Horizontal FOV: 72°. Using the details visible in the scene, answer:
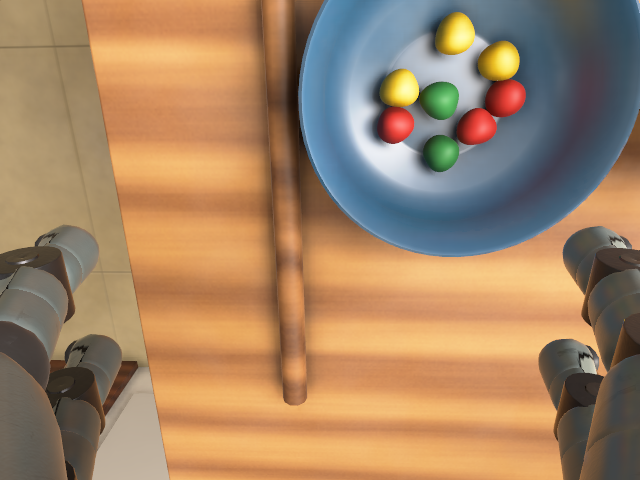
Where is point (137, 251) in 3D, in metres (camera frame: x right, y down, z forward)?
(-0.111, 0.007, 0.269)

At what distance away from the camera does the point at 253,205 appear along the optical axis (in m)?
0.255

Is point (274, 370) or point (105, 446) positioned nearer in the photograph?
point (274, 370)

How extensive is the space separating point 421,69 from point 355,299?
0.446 feet

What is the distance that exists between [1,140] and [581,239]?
1.279 m

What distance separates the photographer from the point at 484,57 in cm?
20.6

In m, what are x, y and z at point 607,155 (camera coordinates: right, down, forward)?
(0.124, -0.036, 0.191)

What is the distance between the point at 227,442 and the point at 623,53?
1.063 feet

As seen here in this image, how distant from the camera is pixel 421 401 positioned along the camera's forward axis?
0.300 metres

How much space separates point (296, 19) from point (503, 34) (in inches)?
3.93

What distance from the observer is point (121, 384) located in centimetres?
118.1

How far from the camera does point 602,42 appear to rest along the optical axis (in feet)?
0.614

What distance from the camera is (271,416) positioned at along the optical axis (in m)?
0.310

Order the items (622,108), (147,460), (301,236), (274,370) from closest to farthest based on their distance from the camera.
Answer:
(622,108) < (301,236) < (274,370) < (147,460)

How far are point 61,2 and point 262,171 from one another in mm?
990

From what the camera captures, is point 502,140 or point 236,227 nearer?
point 502,140

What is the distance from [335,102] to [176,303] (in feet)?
0.523

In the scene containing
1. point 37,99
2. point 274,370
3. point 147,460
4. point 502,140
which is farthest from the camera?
point 37,99

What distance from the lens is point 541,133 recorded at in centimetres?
21.9

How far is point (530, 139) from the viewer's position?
222 mm

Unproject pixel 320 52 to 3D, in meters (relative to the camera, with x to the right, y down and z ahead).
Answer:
(0.000, -0.079, 0.187)

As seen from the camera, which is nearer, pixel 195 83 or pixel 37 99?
pixel 195 83

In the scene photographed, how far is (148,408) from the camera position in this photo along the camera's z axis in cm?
110.9
